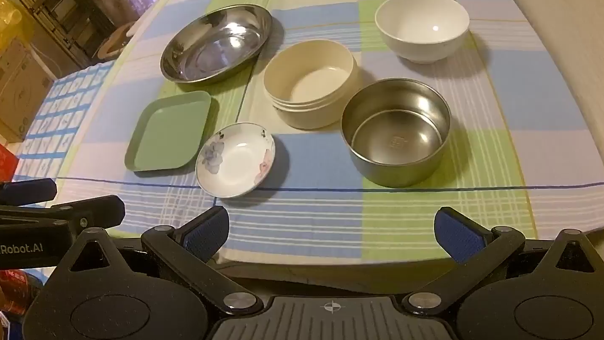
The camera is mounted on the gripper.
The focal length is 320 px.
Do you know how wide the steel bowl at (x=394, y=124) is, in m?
0.114 metres

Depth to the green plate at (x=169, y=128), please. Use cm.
42.9 centimetres

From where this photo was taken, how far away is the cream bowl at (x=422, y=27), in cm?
40.9 centimetres

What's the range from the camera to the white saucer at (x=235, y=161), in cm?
36.7 centimetres

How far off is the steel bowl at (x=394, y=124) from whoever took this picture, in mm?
355 millimetres

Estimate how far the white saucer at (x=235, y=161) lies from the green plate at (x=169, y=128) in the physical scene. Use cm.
14.6 centimetres

